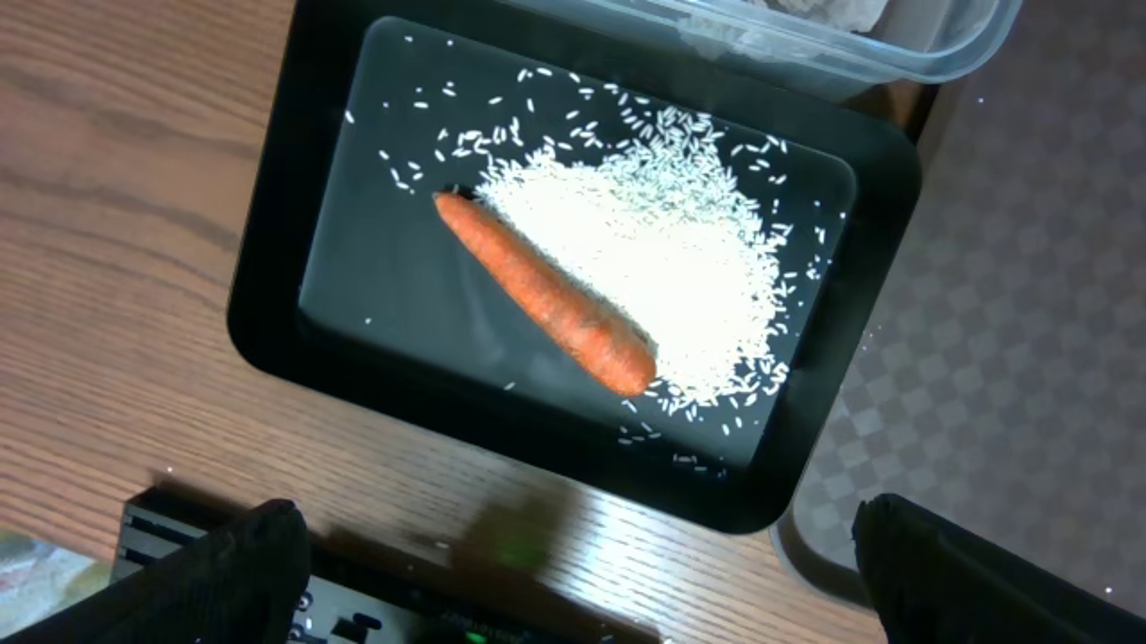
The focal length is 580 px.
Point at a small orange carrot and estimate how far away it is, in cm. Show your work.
Pixel: (591, 331)
Edges: (442, 194), (647, 384)
Apparent span = sqrt((647 - 442)**2 + (384 - 194)**2) = 280 px
Physical span ~ 13.4 cm
Depth = focal length * physical span / apparent span = 580 * 13.4 / 280 = 27.8 cm
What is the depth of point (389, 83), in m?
0.283
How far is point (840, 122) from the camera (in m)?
0.248
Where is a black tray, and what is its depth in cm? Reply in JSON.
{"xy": [351, 260], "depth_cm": 29.8}
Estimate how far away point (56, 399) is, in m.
0.328
